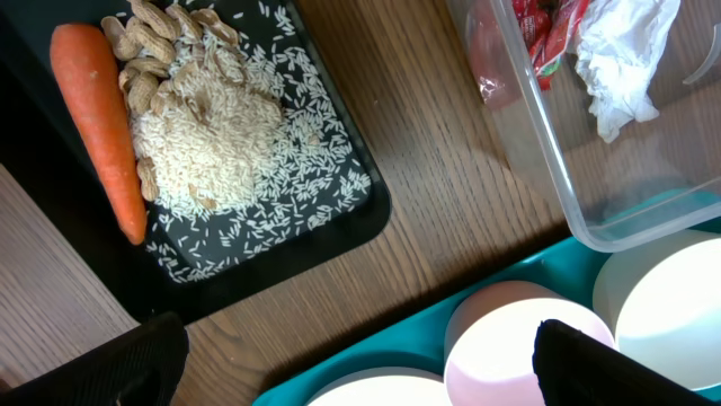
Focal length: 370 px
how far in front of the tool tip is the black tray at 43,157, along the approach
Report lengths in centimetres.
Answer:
Close to 14 centimetres.
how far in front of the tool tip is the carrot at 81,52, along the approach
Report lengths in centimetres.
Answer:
Close to 14 centimetres.
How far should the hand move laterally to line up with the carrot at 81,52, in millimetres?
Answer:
152 millimetres to the left, approximately.
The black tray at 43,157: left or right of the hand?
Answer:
That's left.
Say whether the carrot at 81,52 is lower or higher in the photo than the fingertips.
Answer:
The carrot at 81,52 is higher in the photo.
